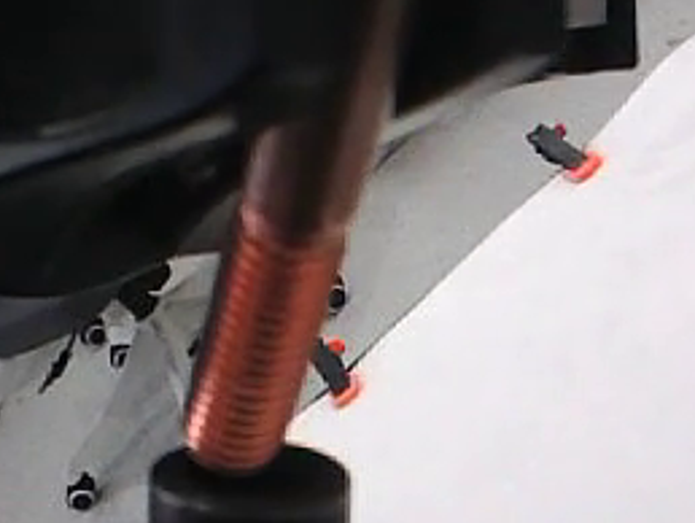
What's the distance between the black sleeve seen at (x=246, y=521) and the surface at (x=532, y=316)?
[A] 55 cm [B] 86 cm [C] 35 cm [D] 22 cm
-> [A] 55 cm
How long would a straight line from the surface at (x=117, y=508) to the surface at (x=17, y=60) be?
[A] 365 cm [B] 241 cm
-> [B] 241 cm
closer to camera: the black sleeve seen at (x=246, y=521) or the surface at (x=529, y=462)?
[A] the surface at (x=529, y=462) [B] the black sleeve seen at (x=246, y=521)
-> [B] the black sleeve seen at (x=246, y=521)
